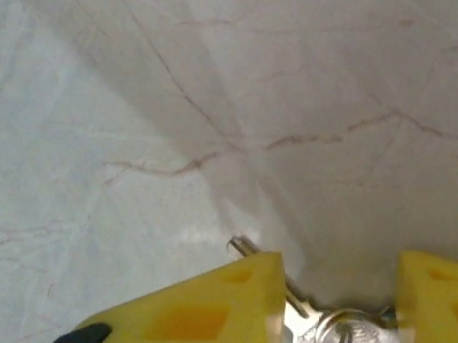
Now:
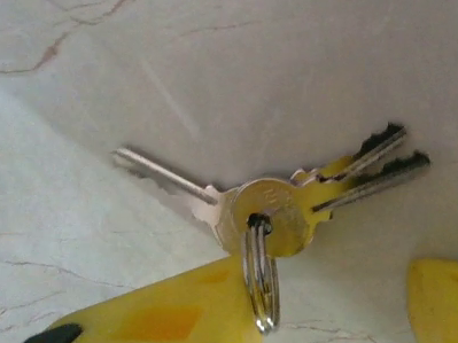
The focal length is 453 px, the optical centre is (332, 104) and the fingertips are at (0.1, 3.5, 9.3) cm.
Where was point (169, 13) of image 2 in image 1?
[322, 162]
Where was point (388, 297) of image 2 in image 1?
out of view
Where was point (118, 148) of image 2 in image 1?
[234, 239]
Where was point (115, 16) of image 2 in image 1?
[269, 151]
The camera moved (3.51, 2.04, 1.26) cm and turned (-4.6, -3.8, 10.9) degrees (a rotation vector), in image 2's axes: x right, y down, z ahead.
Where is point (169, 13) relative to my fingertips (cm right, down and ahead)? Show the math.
Match in image 1: (322, 162)
Lens distortion: small
Without the rotation = (322, 162) rotated by (4.6, 3.8, -10.9) degrees = (360, 124)
Disparity in x = 360 - 169 = 191 px
Pixels from centre = 360 - 332 = 28 px
Depth = (focal length * move right - pixels from centre * move ahead) / disparity = (453 * 3.51 - 28 * 1.26) / 191 = (1590.03 - 35.28) / 191 = 1554.75 / 191 = 8.1 cm
Right of the camera = (x - centre x) * depth / focal length = (169 - 332) * 8.1 / 453 = -2.9 cm
Down from the camera = (y - centre y) * depth / focal length = (13 - 104) * 8.1 / 453 = -1.6 cm
Offset = (right, down, depth) - fingertips = (-2.9, -1.6, 8.1) - (0.1, 3.5, 9.3) = (-3.0, -5.1, -1.2) cm
Between the fingers? no
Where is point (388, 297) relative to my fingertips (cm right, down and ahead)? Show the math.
Match in image 1: out of view, so can't triangulate
Depth by eye ≈ 9.4 cm
Right of the camera = (x - centre x) * depth / focal length = (388 - 332) * 9.4 / 453 = 1.2 cm
Down from the camera = (y - centre y) * depth / focal length = (297 - 104) * 9.4 / 453 = 4.0 cm
Offset = (right, down, depth) - fingertips = (1.2, 4.0, 9.4) - (0.1, 3.5, 9.3) = (1.1, 0.5, 0.1) cm
Between the fingers? yes
